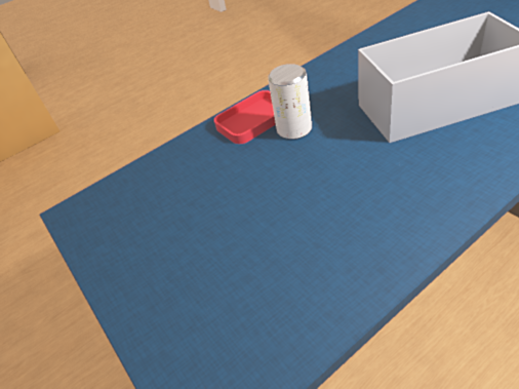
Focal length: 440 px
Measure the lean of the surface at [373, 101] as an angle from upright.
about 0 deg
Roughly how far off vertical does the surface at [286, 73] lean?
about 90 deg
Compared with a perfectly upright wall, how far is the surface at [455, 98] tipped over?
about 0 deg
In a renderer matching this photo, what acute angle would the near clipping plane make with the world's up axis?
about 44 deg
